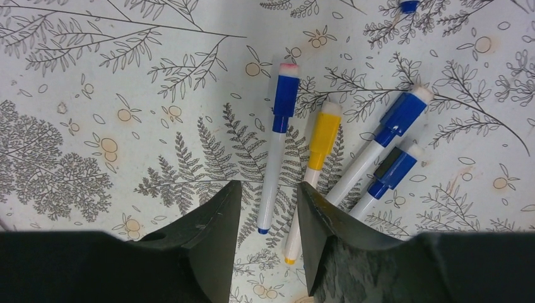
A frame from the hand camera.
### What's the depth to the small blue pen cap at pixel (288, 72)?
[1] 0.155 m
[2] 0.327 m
[1] 0.155 m

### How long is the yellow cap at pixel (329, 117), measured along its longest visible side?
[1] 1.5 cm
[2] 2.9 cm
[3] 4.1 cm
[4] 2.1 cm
[3] 4.1 cm

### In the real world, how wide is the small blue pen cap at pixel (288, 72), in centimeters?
1.2 cm

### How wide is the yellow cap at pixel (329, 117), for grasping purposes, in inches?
0.5 in

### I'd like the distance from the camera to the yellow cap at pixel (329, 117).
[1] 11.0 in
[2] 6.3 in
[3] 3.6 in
[2] 6.3 in

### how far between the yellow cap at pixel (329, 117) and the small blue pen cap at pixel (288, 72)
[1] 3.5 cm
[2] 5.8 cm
[1] 3.5 cm

